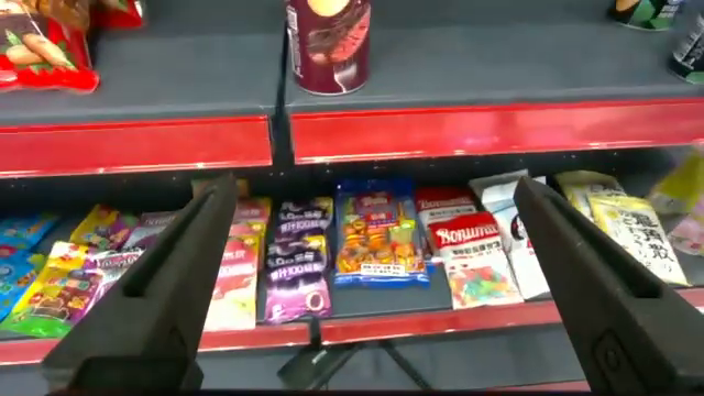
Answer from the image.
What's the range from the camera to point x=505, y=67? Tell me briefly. Relative to the camera, point x=505, y=67 sits at a depth of 32.4 centimeters.
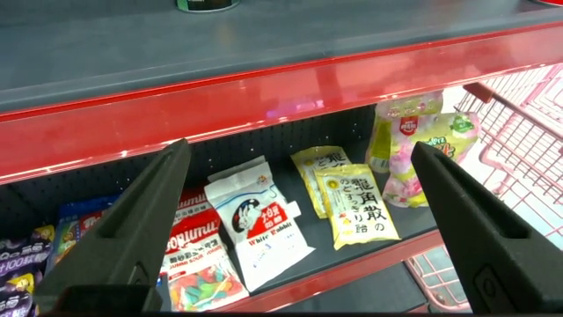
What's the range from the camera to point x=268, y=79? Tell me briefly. Relative to the camera, point x=268, y=79 sits at a depth of 19.9 centimeters.
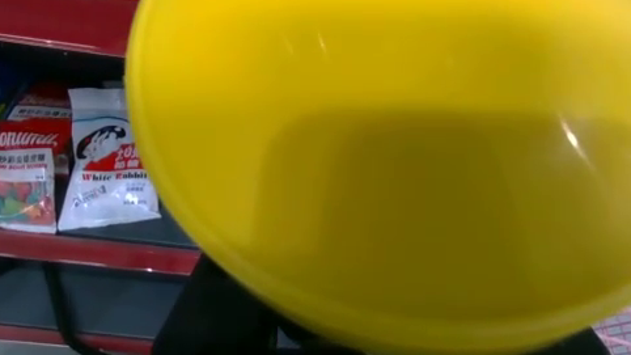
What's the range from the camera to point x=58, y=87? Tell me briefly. Relative to the camera, point x=58, y=87 sits at a depth of 71.7 centimeters.
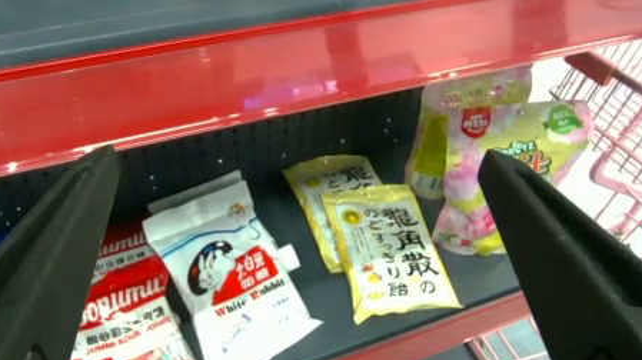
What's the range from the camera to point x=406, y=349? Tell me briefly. Relative to the camera, point x=406, y=349 sits at a depth of 56.9 centimeters.
